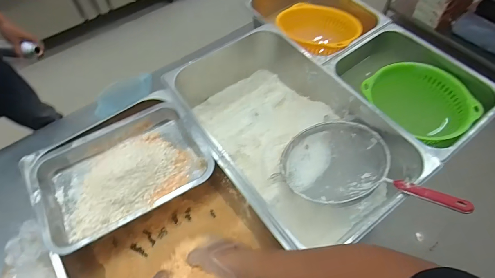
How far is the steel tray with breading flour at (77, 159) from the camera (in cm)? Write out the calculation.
Endpoints: (37, 215), (199, 135)
Actual size ≈ 36.0 cm
Size in pixels = √((199 - 37)² + (215 - 135)²) = 181 px
Focal length ≈ 310 px
Distance from the camera = focal length × actual size / size in pixels = 310 × 36.0 / 181 = 61.7 cm
